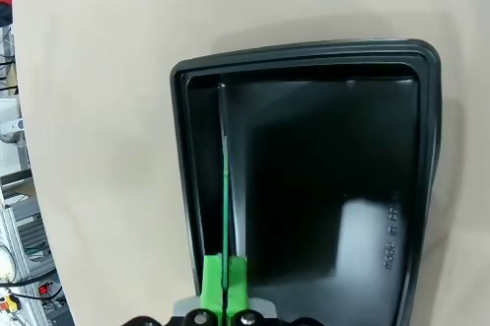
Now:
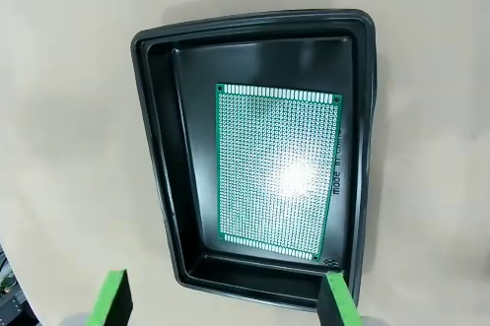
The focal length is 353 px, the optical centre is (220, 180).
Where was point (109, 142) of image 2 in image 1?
[154, 176]
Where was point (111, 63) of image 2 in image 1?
[160, 94]
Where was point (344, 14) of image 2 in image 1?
[403, 45]
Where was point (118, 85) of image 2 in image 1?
[165, 118]
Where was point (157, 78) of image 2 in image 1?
[195, 114]
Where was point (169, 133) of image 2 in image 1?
[205, 176]
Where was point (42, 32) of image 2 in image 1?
[100, 56]
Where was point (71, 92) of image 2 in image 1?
[122, 120]
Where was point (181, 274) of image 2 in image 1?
out of view
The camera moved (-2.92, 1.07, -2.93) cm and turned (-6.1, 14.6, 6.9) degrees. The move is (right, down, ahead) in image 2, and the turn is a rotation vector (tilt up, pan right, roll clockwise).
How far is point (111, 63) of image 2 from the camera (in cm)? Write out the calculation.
Match in image 1: (160, 94)
Lens distortion: too large to triangulate
Estimated depth ≈ 24.6 cm
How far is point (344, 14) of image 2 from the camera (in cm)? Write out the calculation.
Match in image 1: (403, 45)
Lens distortion: too large to triangulate
Estimated depth ≈ 14.7 cm
